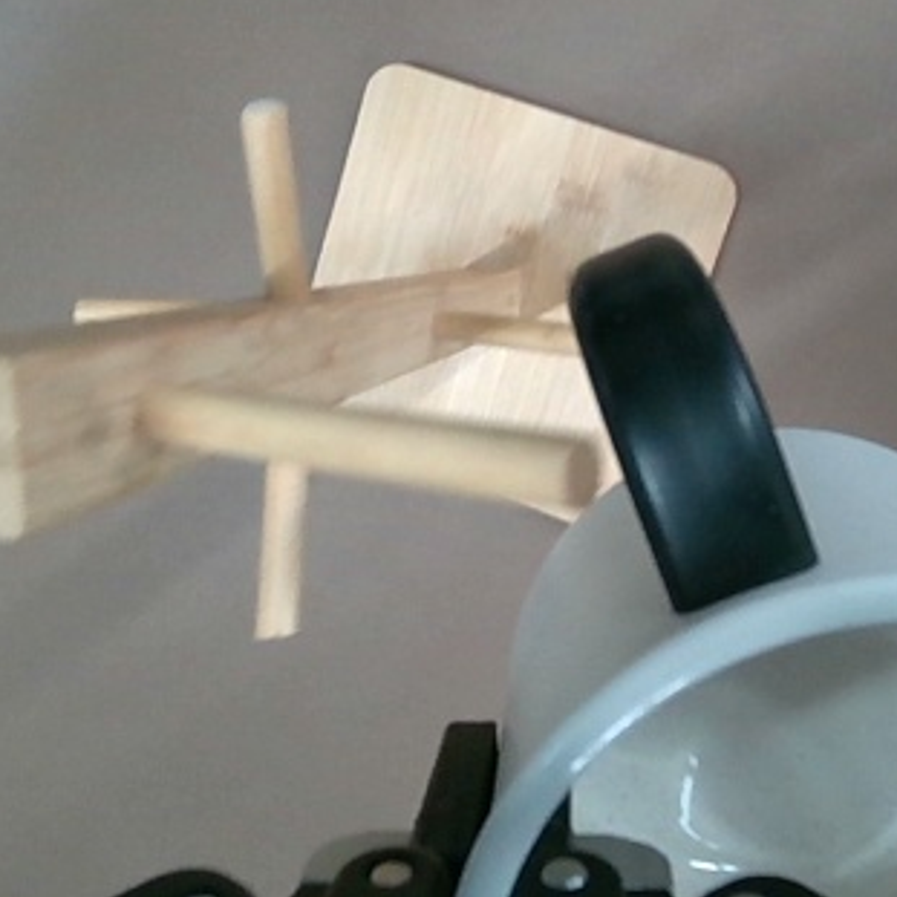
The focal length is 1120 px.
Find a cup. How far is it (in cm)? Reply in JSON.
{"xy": [800, 667], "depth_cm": 19.2}
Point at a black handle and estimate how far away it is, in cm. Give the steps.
Position in the image: (670, 376)
Opposite edges: (624, 246), (747, 588)
Size in pixels = sqrt((747 - 624)**2 + (588 - 246)**2) = 363 px
Actual size ~ 3.7 cm
Distance from the camera = focal length * actual size / size in pixels = 1120 * 3.7 / 363 = 11.4 cm
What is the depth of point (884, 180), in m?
0.448
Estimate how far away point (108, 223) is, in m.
0.506
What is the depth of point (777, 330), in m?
0.464
